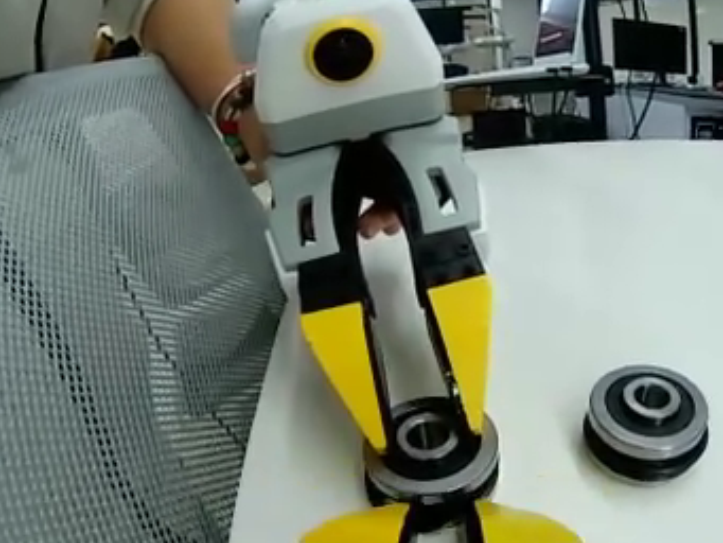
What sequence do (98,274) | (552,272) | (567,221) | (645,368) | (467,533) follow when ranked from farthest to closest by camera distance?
(567,221) → (552,272) → (98,274) → (645,368) → (467,533)

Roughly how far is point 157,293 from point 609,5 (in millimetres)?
5564

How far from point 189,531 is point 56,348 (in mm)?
86

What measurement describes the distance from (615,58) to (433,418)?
2755 mm

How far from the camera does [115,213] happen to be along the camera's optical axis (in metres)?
0.202

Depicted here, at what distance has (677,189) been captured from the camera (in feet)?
1.150

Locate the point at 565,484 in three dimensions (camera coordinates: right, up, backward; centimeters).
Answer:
(6.2, -6.7, -11.8)

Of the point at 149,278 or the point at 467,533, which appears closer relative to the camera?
the point at 467,533

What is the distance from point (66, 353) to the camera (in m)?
0.149

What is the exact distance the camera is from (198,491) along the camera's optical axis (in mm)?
160

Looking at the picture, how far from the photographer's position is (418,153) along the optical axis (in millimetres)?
167

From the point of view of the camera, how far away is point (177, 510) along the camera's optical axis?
14.6 centimetres

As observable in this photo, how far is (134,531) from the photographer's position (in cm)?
12.3

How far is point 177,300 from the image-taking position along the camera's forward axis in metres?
0.217

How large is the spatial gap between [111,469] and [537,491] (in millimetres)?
148

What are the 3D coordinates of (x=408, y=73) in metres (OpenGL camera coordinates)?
(0.015, 0.070, -0.147)

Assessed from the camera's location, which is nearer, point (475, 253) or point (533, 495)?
point (533, 495)

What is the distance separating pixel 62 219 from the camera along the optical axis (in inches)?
6.76

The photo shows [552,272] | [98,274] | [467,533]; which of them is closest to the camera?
[467,533]

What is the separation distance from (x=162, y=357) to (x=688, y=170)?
542mm

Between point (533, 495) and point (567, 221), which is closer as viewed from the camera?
point (533, 495)

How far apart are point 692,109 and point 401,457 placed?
217.3cm

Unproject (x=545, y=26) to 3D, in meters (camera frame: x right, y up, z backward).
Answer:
(0.362, 0.519, -0.779)
